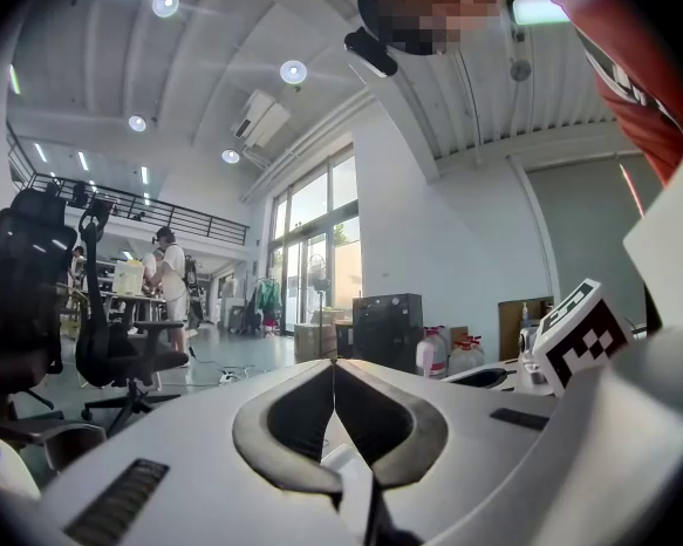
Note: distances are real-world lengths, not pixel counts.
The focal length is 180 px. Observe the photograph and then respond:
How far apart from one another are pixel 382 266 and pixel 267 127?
4.639 m

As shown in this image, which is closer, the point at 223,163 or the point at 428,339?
the point at 428,339

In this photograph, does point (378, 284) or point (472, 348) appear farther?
point (378, 284)

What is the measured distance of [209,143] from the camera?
4.302 meters

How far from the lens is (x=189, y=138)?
13.080 feet

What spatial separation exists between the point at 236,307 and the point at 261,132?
16.765 ft

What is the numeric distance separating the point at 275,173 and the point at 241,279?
373.1 cm

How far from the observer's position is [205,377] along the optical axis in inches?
52.89

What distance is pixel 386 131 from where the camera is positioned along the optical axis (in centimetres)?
281.8

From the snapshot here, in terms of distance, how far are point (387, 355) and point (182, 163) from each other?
300.22 inches

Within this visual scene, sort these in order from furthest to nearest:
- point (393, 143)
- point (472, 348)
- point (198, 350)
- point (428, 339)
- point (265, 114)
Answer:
point (265, 114) → point (393, 143) → point (198, 350) → point (428, 339) → point (472, 348)

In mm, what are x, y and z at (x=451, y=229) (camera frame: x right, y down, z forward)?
(1405, -556, 2056)

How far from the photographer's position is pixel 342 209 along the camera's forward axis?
367.2 cm

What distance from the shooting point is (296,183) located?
5122mm

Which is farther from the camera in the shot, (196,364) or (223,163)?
(223,163)

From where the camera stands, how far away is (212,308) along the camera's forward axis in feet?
19.895

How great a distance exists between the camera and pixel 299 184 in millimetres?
5011

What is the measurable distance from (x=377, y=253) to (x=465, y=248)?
121.5 centimetres

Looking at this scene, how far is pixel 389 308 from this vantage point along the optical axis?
163.6 centimetres

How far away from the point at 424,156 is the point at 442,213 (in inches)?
30.21

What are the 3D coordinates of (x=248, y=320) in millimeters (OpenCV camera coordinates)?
(-2499, 1299, 4375)

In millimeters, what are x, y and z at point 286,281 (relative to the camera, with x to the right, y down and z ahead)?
(-1475, 237, 4624)

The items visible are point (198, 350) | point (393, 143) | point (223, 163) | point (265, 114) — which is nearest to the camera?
point (198, 350)
